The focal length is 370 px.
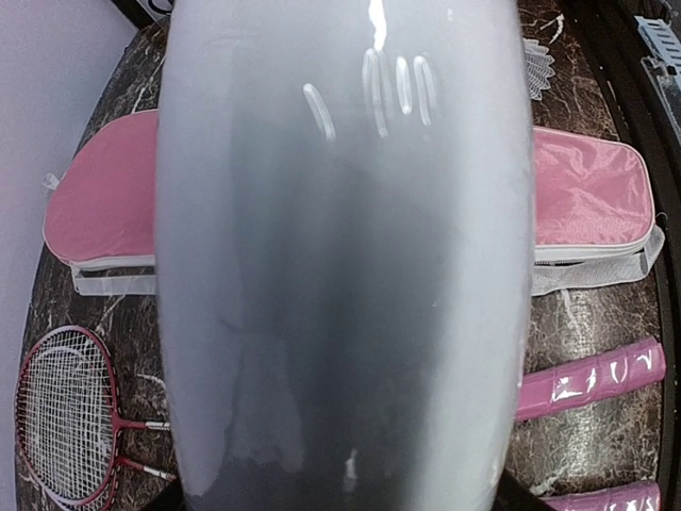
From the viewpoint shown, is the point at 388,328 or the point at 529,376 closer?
the point at 388,328

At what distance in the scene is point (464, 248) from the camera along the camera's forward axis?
5.1 cm

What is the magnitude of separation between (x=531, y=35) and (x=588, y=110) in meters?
0.101

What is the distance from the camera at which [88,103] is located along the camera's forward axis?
53.6 cm

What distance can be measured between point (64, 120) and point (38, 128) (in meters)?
0.055

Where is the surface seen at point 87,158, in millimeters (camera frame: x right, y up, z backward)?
(-349, 141, -429)

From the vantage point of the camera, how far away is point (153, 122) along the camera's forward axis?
0.389m

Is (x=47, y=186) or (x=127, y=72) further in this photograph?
(x=127, y=72)

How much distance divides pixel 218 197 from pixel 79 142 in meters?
0.676

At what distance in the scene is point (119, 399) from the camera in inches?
11.48

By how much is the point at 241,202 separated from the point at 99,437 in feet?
1.224

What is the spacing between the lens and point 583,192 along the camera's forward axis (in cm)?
20.0

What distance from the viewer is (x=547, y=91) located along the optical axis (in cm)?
24.3

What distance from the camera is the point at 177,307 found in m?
0.052

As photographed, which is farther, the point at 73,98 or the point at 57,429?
the point at 73,98

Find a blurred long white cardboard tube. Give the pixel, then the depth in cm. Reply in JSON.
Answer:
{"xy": [341, 256], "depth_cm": 4.9}

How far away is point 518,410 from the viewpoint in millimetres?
169

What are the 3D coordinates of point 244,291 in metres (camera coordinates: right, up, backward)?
(-0.012, -0.005, -0.049)
